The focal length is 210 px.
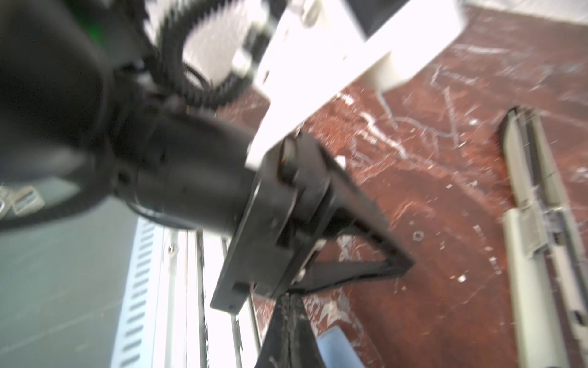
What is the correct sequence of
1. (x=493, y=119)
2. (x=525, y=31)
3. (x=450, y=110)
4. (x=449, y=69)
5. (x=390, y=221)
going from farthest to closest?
(x=525, y=31)
(x=449, y=69)
(x=450, y=110)
(x=493, y=119)
(x=390, y=221)

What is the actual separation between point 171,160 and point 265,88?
4.9 centimetres

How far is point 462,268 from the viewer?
181mm

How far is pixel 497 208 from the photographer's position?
20.8 centimetres

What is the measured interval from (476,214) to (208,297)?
0.279m

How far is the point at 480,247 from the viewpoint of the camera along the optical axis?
0.621 feet

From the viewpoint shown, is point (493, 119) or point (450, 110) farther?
point (450, 110)

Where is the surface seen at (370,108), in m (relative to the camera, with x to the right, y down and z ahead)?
(0.140, -0.121, 0.347)

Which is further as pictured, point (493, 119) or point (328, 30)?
point (493, 119)

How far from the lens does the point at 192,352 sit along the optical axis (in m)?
0.177

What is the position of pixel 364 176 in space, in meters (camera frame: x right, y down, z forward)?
(0.099, -0.010, 0.262)

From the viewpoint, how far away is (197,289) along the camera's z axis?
0.693 feet

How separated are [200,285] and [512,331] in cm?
26.2

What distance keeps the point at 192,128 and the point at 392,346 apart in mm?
197

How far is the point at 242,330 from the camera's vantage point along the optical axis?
0.598ft

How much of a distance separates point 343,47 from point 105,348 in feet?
0.942

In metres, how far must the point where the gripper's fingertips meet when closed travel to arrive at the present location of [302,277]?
0.016

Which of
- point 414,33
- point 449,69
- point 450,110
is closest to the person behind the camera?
point 414,33

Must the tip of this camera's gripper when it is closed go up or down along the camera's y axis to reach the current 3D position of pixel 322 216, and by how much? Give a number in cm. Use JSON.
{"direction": "up", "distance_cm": 3.9}

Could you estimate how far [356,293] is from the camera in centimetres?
18.3

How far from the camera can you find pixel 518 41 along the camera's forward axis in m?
0.392

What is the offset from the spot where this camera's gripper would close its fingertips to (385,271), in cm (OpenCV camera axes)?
(5.8, -0.4, 2.4)

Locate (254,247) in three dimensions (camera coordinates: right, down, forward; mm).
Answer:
(-11, 20, 72)

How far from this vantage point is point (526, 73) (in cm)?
33.1

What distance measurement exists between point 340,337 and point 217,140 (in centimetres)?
16.5

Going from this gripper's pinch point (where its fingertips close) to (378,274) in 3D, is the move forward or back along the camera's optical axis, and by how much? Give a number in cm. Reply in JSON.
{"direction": "forward", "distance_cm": 2.4}

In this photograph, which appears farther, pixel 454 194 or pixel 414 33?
pixel 454 194
